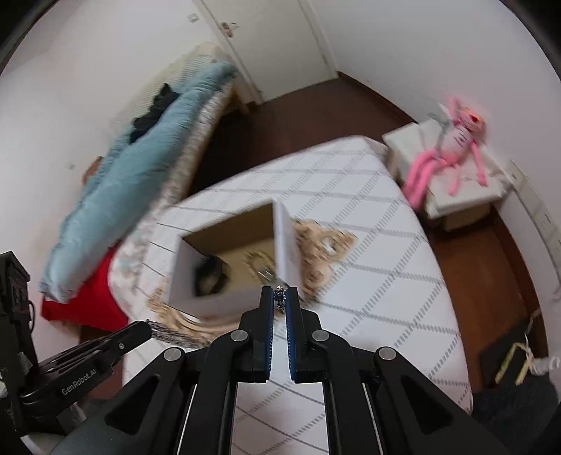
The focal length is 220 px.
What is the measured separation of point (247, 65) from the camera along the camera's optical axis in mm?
1614

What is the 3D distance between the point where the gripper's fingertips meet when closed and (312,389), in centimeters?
15.4

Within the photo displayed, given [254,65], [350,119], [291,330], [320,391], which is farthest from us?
[254,65]

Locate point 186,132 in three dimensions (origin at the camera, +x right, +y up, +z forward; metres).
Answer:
(-0.401, 0.461, 0.801)

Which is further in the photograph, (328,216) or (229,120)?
(229,120)

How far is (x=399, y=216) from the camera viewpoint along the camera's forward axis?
0.883ft

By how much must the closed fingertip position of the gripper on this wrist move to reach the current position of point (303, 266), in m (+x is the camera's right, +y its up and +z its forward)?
(0.032, -0.002, 0.162)

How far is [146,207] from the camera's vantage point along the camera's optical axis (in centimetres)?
57.9

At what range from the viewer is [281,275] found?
0.700 ft

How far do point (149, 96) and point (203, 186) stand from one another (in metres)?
1.388

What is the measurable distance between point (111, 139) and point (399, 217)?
299.5cm

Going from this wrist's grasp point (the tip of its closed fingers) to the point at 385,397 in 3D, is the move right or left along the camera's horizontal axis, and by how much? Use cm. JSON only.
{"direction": "right", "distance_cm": 3.1}

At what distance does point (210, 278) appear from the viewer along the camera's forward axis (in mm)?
342

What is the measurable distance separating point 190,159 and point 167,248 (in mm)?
489

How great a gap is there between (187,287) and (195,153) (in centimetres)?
70.9

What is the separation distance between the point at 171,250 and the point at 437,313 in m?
0.485

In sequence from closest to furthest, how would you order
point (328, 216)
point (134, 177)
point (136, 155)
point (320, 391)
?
1. point (320, 391)
2. point (328, 216)
3. point (134, 177)
4. point (136, 155)

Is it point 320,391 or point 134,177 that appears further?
point 134,177

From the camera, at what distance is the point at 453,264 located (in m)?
0.553

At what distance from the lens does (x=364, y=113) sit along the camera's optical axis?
121.5cm

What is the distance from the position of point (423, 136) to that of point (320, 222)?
67.5 cm

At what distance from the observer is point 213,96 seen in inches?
46.86

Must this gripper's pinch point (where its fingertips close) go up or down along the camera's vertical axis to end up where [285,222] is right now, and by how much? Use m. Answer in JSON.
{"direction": "up", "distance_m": 0.057}

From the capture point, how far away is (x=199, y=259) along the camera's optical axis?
358 millimetres

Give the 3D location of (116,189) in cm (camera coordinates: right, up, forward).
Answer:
(-47.8, 14.4, 49.6)

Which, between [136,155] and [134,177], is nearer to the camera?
[134,177]

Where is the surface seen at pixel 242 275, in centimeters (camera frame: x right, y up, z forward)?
(-5.4, -5.6, 32.0)
